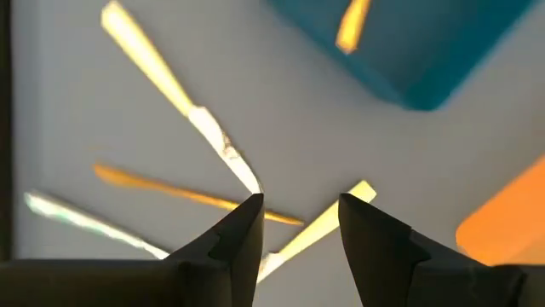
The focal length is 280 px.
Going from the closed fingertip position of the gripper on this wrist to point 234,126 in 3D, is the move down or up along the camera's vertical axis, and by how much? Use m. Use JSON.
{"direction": "up", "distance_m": 0.046}

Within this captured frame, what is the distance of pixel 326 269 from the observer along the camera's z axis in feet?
0.89

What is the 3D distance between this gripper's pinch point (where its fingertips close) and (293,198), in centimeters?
15.4

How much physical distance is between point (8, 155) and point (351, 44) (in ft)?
1.11

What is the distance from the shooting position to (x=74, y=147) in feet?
0.86

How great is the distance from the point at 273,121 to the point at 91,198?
196 mm

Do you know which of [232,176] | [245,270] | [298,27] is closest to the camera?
[245,270]

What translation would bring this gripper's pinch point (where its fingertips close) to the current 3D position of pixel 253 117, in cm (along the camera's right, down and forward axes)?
(-3.0, -5.5, 14.2)

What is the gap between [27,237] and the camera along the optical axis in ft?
0.92

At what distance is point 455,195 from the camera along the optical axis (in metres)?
0.25

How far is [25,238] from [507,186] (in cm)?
47.4

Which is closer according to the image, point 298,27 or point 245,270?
point 245,270

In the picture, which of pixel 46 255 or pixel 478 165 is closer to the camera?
pixel 478 165

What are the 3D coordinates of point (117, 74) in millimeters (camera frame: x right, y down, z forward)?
(-145, -75, 251)

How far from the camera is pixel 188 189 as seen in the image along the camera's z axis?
0.26m

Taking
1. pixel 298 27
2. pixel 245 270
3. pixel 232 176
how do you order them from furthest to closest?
pixel 232 176 → pixel 298 27 → pixel 245 270

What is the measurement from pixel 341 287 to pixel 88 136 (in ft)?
0.94

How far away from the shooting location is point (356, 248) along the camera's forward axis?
8.8cm

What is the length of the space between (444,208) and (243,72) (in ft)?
0.74

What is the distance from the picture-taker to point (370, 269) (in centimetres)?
7.8

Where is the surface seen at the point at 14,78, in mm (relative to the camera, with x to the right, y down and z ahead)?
(-243, -73, 255)

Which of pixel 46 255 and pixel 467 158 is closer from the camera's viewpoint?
pixel 467 158

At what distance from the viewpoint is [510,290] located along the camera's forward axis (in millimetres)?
37

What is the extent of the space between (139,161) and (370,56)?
0.23 metres

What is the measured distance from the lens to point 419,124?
0.25m

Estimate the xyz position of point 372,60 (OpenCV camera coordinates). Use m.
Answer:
(0.084, -0.083, 0.237)

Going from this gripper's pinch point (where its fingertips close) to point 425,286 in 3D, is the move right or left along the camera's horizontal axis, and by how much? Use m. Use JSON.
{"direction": "right", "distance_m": 0.020}
